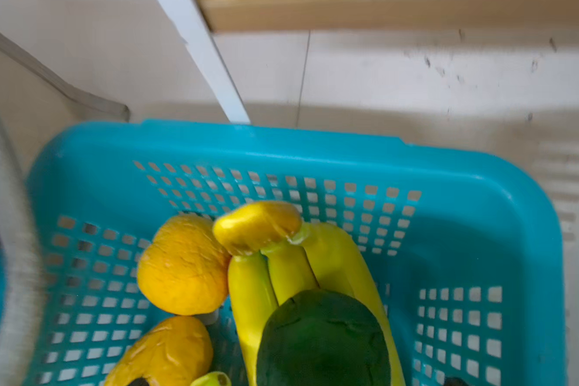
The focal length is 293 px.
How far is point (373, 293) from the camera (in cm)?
18.6
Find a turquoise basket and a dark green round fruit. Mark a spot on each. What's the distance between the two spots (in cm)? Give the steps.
Turquoise basket: at (277, 143), depth ≈ 14.3 cm
Dark green round fruit: at (323, 369), depth ≈ 12.9 cm
Offset across the image ≈ 9.9 cm
Depth offset = 14.3 - 12.9 = 1.4 cm
Straight-line distance = √(offset across the image² + depth offset²) = √(9.9² + 1.4²) = 10.0 cm
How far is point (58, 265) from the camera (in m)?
0.171
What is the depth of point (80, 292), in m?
0.185
